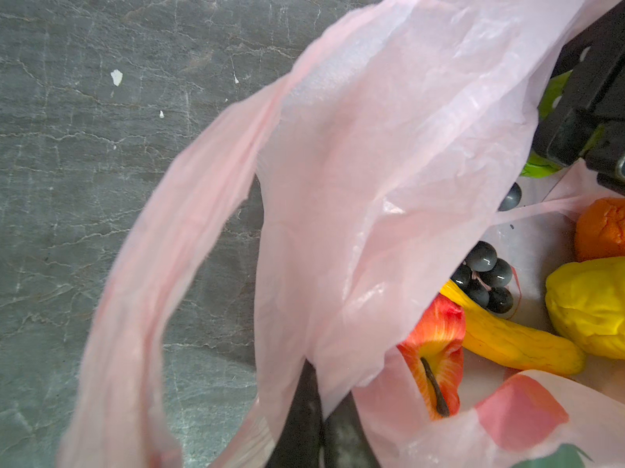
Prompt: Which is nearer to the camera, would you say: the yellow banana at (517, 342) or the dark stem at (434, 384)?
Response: dark stem

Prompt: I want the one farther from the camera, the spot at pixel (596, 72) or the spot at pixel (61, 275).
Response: spot at pixel (61, 275)

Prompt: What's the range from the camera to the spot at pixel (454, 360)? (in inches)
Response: 6.0

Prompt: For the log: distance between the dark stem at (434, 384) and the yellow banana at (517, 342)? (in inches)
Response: 2.8

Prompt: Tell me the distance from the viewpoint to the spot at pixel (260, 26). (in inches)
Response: 7.7

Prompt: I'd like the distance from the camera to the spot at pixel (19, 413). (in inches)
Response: 5.2

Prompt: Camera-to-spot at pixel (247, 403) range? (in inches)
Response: 5.9

